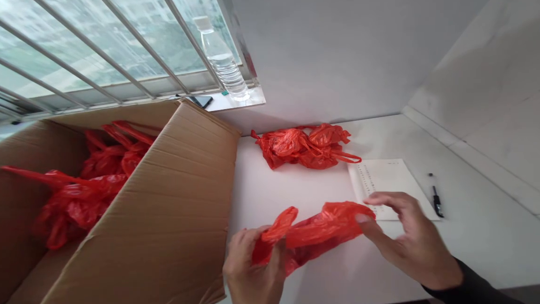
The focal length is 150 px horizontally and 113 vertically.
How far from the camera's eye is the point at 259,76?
0.41m

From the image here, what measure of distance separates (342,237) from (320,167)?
0.23 metres

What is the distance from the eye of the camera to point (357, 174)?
15.42 inches

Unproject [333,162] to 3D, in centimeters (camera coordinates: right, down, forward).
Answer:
(18.9, 4.3, 41.8)

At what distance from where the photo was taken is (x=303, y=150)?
17.07 inches

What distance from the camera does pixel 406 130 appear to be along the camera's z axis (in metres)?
0.49

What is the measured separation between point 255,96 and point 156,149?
360mm

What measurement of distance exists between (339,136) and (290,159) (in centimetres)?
17.9

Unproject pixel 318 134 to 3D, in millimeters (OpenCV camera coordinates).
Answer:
(145, -71, 431)

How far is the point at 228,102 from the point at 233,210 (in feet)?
1.46

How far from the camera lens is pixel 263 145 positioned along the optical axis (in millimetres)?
466

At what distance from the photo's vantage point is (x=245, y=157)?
54.6 centimetres

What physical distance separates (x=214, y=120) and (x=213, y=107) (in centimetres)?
8.1

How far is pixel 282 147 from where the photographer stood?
43.5 centimetres

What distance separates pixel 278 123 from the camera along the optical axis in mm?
565

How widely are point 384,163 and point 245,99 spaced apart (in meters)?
0.52

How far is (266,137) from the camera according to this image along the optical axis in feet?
1.70

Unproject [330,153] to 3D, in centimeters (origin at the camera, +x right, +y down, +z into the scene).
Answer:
(17.3, 0.4, 40.5)
